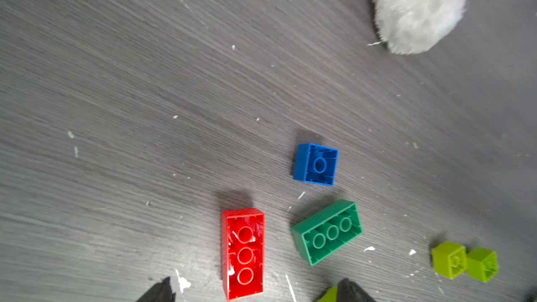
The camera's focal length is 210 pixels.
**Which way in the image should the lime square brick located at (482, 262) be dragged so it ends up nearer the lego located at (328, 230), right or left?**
left

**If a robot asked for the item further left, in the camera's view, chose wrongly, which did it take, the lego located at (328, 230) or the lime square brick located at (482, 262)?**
the lime square brick

